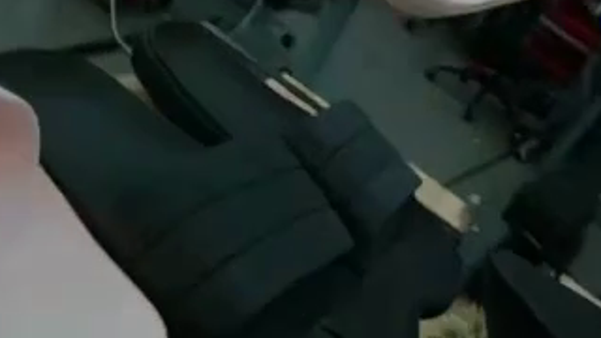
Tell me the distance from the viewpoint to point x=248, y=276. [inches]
~10.9 inches
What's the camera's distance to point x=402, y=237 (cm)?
~38.7 centimetres
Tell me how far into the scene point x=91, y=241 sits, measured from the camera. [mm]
~280 millimetres
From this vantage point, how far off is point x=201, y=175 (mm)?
~299 millimetres
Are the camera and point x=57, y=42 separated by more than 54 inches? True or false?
true
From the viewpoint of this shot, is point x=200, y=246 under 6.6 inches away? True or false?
false
